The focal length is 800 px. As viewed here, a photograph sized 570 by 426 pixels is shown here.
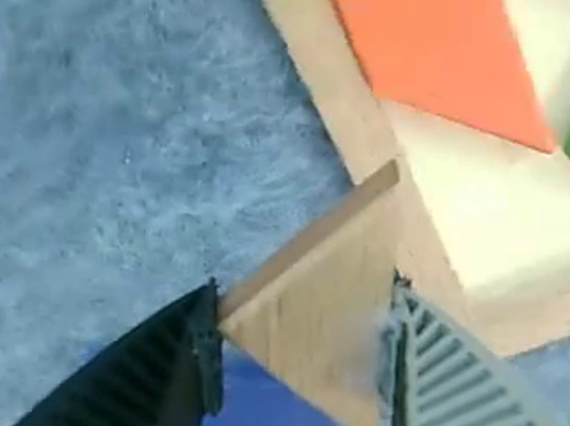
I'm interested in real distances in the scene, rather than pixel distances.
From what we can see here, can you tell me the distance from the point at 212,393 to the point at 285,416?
5.0 centimetres

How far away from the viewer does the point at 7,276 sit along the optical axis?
15.9cm

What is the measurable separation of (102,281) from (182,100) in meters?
0.042

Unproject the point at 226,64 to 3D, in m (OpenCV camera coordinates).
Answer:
(-0.010, -0.026, 0.139)

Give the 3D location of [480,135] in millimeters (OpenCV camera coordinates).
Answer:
(34, -14, 141)

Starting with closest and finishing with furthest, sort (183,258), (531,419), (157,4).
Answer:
(531,419) < (157,4) < (183,258)

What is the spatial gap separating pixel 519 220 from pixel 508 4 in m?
0.040

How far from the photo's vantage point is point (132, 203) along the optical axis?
0.151m

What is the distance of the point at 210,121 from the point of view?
0.471ft

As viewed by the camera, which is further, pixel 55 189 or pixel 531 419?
pixel 55 189

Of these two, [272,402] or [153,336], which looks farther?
[272,402]

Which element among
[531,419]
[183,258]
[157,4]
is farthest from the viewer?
[183,258]

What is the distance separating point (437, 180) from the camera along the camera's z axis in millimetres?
144

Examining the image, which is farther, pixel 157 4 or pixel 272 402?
pixel 272 402

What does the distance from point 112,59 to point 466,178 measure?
6.6cm

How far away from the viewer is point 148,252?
15.6 centimetres

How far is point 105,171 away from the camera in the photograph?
0.485 ft

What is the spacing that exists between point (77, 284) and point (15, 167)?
0.027 meters

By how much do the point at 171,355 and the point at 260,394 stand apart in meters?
0.054

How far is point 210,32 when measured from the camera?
136 millimetres

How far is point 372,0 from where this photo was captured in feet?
0.414

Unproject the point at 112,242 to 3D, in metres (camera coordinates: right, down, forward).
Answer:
(-0.033, 0.006, 0.155)

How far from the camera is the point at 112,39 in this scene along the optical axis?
137mm
